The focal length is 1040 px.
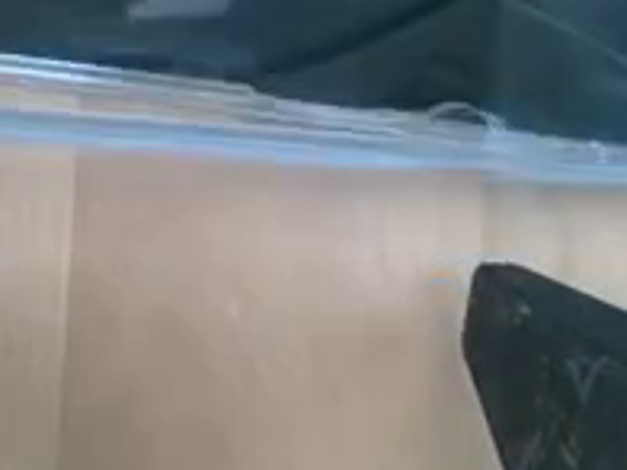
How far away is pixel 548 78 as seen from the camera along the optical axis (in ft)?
0.367

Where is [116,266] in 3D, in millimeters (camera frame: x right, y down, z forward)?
(-21, 4, 110)

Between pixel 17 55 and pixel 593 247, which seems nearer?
pixel 17 55

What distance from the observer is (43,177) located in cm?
10.7

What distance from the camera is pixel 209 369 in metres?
0.114

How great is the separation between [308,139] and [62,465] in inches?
1.72

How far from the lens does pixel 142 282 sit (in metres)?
0.111

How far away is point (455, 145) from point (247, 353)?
0.031 metres

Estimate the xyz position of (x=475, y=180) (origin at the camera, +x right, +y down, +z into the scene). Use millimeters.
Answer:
(16, -6, 118)

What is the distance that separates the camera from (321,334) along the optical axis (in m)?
0.117

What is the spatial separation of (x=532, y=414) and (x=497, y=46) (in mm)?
36

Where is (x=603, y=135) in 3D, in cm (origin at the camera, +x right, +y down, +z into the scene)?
(2.9, -1.1, 11.7)

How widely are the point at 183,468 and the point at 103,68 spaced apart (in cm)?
4.4

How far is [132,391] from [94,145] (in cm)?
2.7

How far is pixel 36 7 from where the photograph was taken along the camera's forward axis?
3.83 inches

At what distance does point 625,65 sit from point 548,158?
0.012 metres

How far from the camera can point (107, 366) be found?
111 millimetres

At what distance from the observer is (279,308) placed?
4.56 inches

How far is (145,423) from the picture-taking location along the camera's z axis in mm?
112
